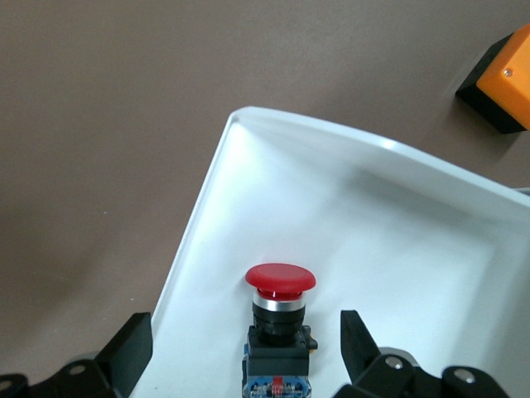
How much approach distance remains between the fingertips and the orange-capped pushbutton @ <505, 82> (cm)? 14.7 centimeters
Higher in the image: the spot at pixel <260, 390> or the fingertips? the fingertips
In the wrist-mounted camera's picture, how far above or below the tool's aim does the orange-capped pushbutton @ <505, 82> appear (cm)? up: 15.3 centimeters
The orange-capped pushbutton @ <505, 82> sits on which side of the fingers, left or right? right
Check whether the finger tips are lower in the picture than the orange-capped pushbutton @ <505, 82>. yes
